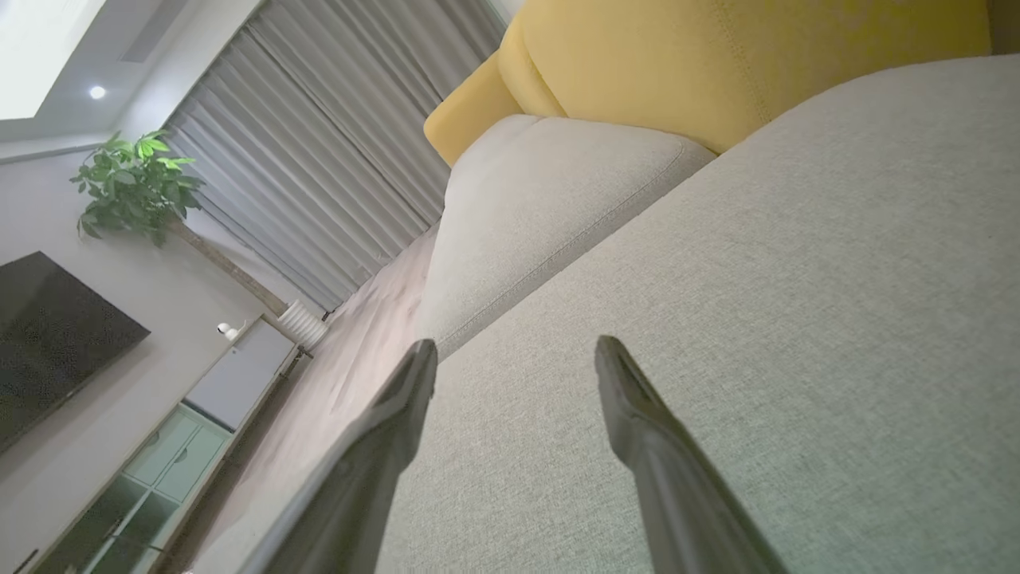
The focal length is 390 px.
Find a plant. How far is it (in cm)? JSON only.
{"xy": [135, 184], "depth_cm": 252.2}
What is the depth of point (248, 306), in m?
3.17
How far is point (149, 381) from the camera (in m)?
2.25
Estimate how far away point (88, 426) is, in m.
1.87
